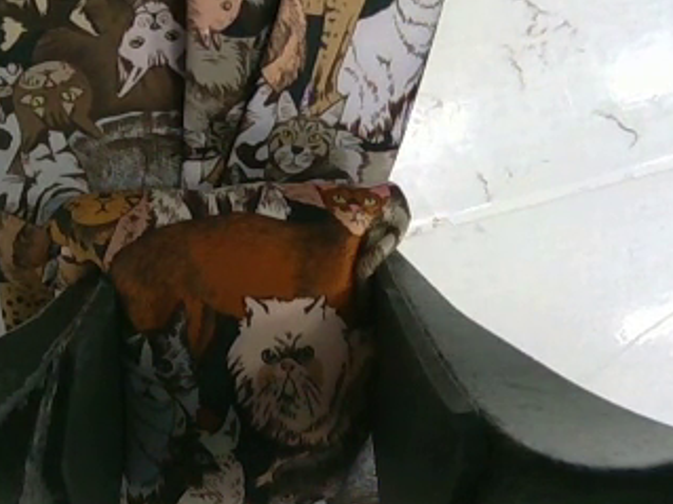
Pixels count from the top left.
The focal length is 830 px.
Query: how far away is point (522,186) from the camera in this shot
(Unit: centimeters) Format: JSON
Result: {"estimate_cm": 18.8}
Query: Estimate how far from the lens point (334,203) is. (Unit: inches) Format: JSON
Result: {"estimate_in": 5.1}
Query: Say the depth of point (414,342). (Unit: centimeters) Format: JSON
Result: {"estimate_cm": 10.4}
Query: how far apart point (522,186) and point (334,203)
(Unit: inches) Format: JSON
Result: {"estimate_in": 2.8}
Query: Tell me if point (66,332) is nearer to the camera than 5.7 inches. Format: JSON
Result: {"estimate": true}
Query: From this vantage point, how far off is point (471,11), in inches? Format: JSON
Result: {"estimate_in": 6.6}
